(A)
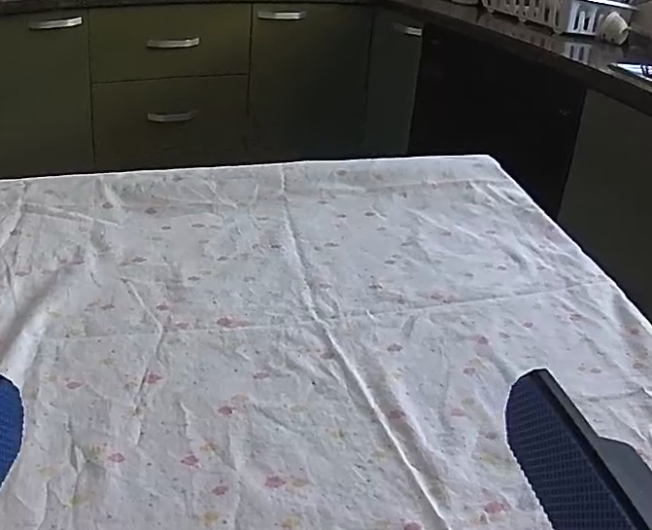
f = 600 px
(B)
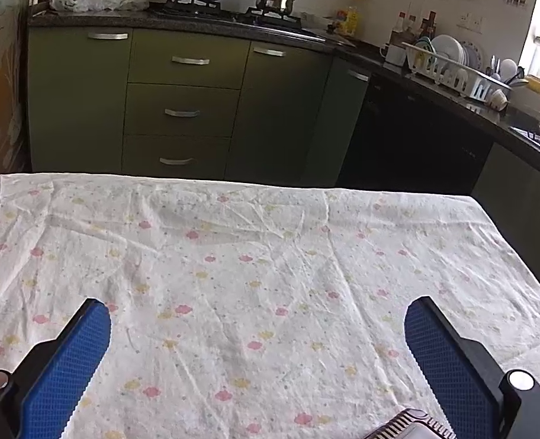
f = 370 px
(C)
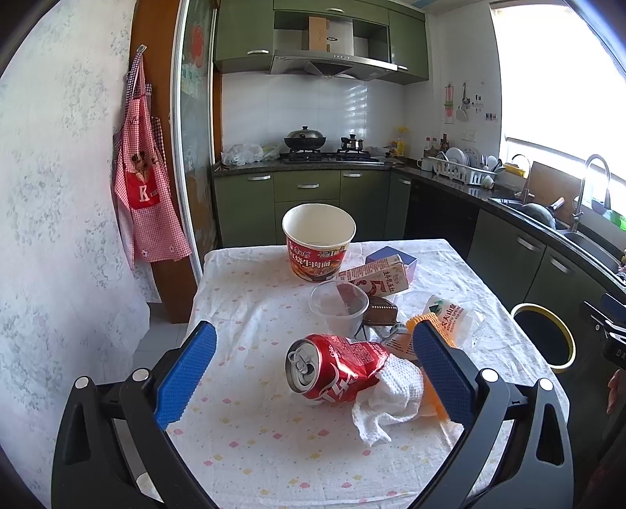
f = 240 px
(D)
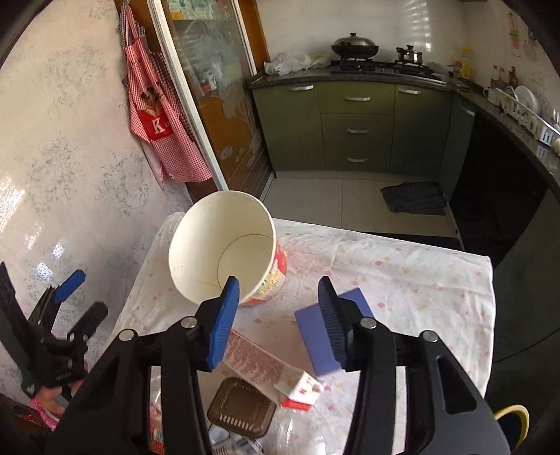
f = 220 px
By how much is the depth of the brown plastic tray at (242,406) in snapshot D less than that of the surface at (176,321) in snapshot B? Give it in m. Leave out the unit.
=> 0.07
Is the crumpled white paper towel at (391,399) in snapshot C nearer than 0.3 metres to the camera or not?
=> Yes
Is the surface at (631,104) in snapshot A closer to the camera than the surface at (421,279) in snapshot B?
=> No
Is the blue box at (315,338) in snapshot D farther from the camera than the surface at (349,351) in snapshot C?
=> No
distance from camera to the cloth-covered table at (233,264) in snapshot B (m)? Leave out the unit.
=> 0.29
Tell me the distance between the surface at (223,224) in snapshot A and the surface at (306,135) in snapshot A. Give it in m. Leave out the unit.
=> 1.40
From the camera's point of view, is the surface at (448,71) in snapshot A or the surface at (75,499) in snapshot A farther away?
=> surface at (448,71) in snapshot A
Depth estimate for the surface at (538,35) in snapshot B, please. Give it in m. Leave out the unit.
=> 1.13
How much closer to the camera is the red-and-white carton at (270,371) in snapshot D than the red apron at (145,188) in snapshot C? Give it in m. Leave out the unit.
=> 0.66
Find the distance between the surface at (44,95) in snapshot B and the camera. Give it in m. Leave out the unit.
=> 1.14
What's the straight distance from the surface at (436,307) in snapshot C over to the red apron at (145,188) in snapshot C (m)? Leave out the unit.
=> 1.09
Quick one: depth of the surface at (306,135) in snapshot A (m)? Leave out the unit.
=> 1.90
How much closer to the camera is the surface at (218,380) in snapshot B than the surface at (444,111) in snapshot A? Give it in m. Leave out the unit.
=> 1.34
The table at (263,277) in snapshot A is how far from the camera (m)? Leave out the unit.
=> 0.48
